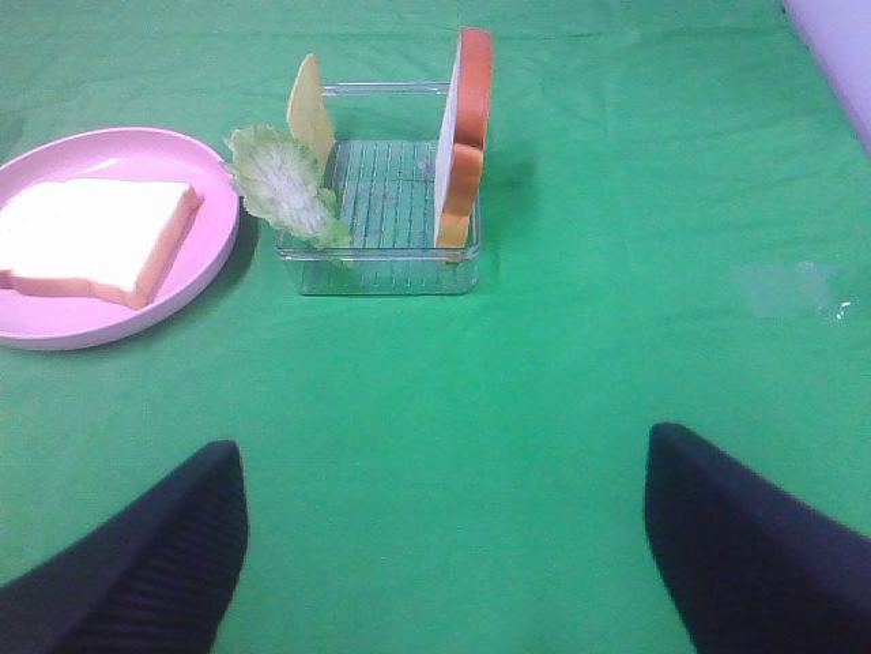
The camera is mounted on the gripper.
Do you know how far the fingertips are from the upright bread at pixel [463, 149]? The distance separating the upright bread at pixel [463, 149] from the fingertips is 12.3 inches.
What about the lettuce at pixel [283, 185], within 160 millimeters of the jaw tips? No.
